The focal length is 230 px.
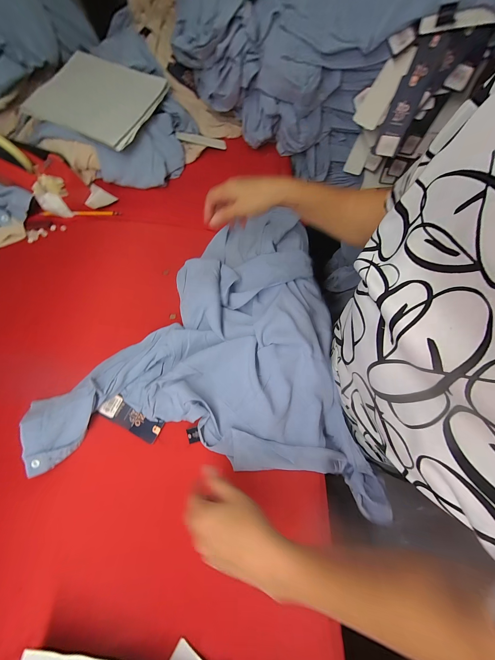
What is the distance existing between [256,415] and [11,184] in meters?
0.688

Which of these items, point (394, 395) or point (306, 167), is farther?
point (306, 167)

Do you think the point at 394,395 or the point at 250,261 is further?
the point at 250,261

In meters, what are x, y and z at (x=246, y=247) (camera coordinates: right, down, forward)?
(-0.002, -0.170, 0.483)

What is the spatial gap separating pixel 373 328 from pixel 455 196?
4.93 inches

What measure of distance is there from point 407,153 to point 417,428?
631mm

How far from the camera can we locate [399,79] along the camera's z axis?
0.431m

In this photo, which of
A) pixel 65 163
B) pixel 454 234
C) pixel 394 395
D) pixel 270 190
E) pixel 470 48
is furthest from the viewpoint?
pixel 65 163

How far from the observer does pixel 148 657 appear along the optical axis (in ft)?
0.985

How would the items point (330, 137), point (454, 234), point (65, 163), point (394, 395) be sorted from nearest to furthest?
point (454, 234) → point (394, 395) → point (65, 163) → point (330, 137)

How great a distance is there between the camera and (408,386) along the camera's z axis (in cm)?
21.7

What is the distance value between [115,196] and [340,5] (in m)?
0.549

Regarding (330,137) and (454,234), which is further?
(330,137)

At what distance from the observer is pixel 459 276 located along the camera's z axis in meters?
0.181

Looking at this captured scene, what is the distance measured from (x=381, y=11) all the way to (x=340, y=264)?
558 millimetres

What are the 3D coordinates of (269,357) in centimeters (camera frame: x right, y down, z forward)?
(3.8, 4.8, 40.6)

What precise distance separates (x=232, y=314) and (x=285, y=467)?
0.889 ft

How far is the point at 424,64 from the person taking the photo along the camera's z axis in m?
0.405

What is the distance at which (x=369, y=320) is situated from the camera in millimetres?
253

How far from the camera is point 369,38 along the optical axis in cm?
40.6

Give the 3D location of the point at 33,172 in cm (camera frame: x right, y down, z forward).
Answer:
(-44.9, -33.1, 48.9)

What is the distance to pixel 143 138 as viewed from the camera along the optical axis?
0.520 m

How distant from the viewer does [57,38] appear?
1.936ft
